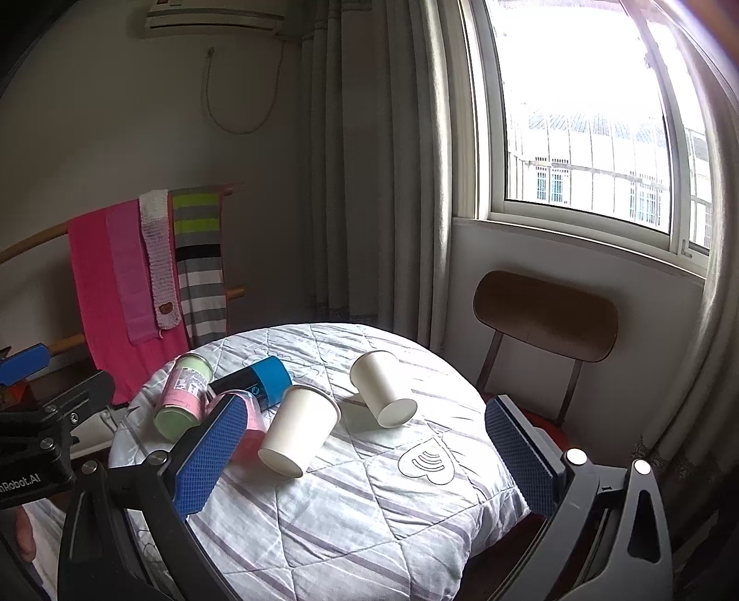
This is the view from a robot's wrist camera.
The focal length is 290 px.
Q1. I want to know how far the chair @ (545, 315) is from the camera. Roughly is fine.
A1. 66 centimetres.

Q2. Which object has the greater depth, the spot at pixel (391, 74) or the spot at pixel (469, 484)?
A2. The spot at pixel (391, 74).

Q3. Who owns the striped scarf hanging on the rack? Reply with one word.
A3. Unknown

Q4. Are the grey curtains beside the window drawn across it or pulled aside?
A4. The curtains are pulled aside, leaving the window uncovered.

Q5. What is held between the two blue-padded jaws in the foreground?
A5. Nothing, they're empty

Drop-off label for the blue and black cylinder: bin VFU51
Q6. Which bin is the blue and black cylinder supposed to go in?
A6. Bin VFU51

